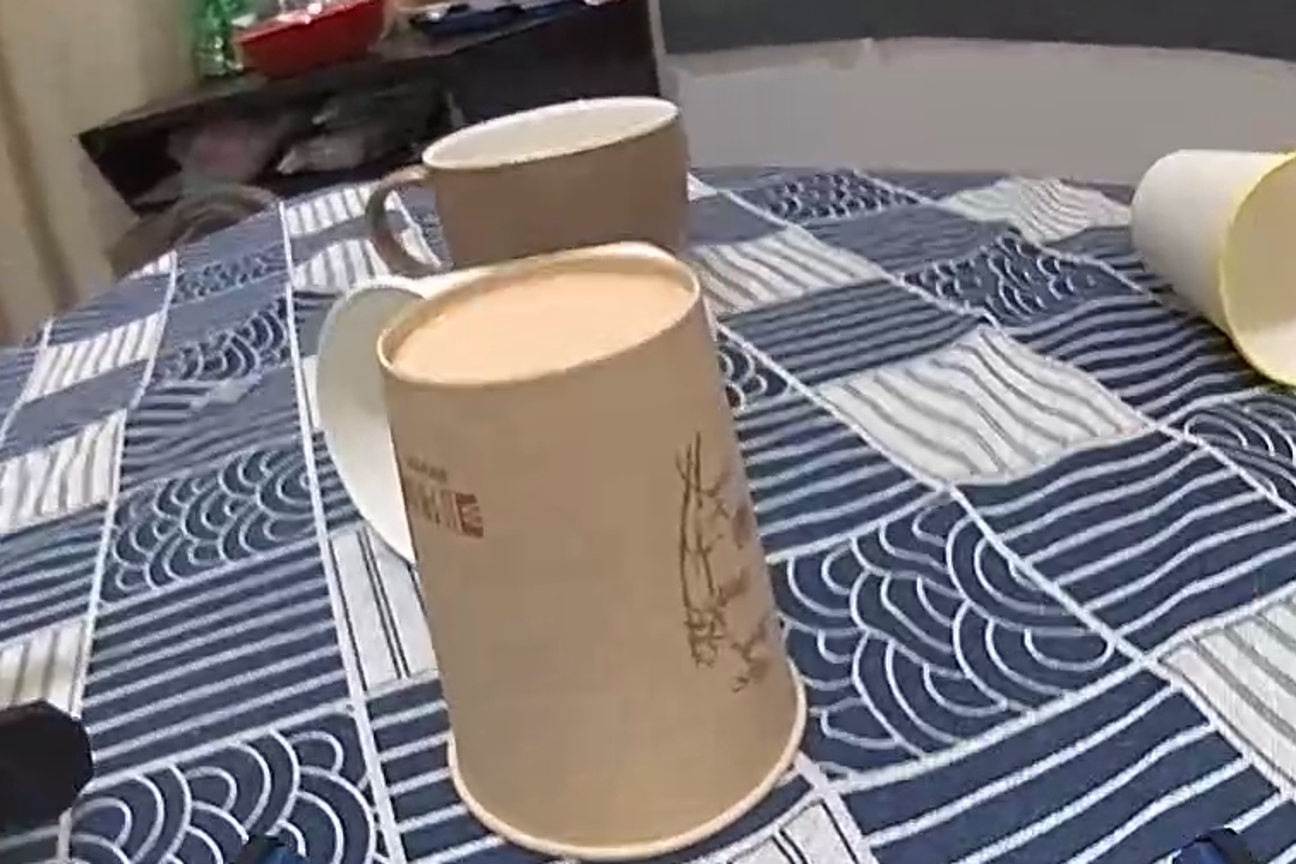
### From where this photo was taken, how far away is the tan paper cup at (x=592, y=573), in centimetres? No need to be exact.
15

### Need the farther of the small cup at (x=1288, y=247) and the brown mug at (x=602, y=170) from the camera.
brown mug

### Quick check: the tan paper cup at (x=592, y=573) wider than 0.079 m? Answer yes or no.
No.

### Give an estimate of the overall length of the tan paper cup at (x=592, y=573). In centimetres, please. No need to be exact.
10

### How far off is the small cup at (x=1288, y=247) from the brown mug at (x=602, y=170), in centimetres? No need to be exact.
23

